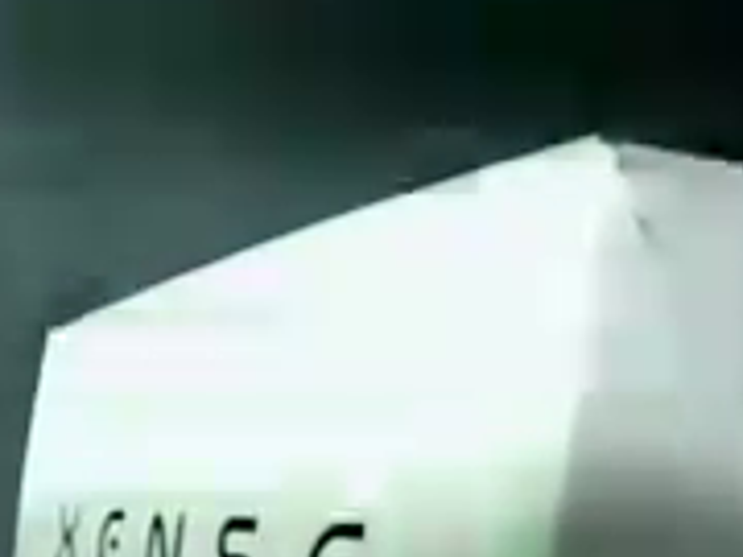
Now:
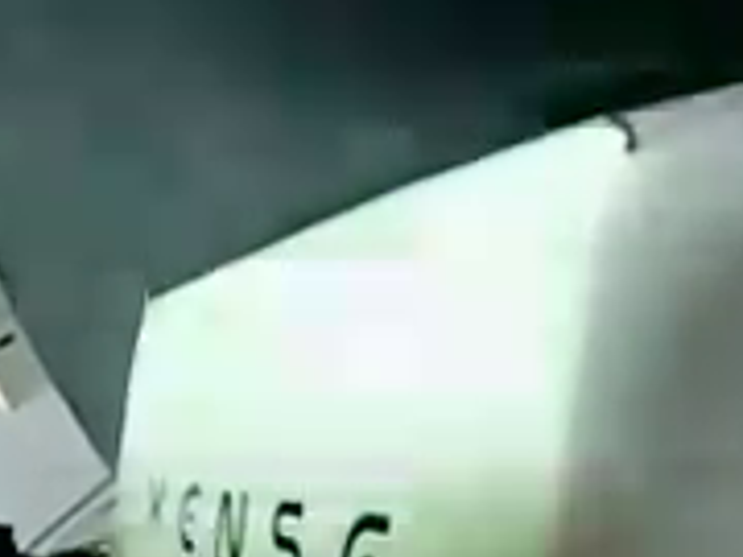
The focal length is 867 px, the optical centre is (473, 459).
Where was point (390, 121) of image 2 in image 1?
[322, 151]
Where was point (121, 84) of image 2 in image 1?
[77, 109]
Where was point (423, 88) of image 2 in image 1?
[361, 120]
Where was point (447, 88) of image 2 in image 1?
[384, 121]
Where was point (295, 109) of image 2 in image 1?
[236, 138]
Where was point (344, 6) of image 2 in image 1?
[310, 40]
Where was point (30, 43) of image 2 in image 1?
[2, 63]
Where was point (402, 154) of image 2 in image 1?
[325, 185]
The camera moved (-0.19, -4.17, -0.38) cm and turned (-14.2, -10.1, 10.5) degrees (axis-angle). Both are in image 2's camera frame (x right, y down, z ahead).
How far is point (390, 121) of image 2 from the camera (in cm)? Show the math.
Match in image 1: (322, 151)
Lens distortion: too large to triangulate
Estimated depth ≈ 18.7 cm
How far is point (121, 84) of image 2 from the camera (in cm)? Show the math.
Match in image 1: (77, 109)
Lens distortion: too large to triangulate
Estimated depth ≈ 28.1 cm
